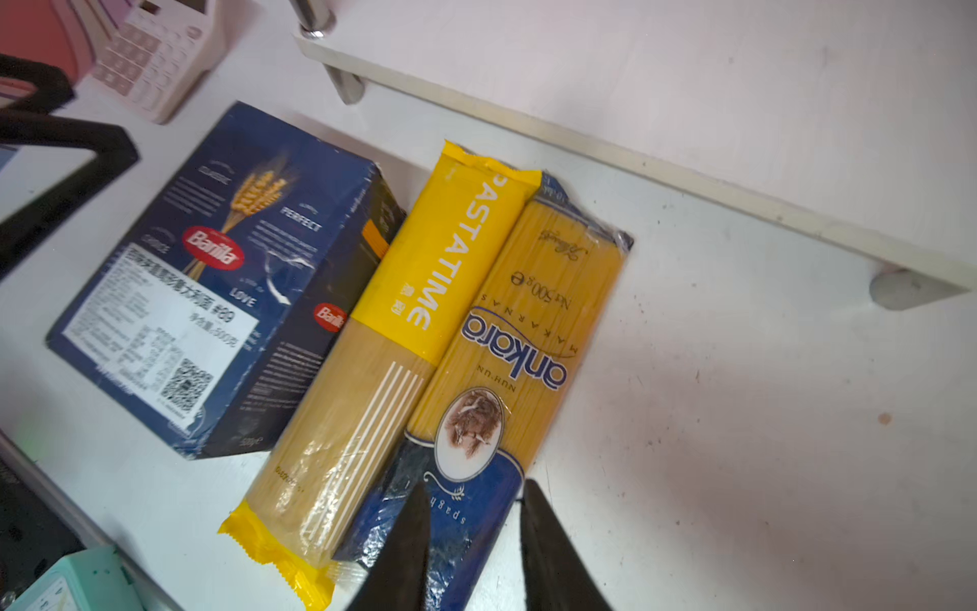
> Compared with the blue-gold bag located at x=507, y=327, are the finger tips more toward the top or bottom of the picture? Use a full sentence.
The finger tips are closer to the bottom edge than the blue-gold bag located at x=507, y=327.
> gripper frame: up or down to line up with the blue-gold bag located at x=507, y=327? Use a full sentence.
In the gripper's own frame, the vertical direction toward the blue-gold bag located at x=507, y=327 is down.
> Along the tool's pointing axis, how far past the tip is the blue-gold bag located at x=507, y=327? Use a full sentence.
The fingertips would draw level with the blue-gold bag after a forward move of 14.0 centimeters.
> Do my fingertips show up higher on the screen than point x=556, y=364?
No.
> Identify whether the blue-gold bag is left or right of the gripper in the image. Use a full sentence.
The lateral correction needed for the blue-gold bag is to the right.
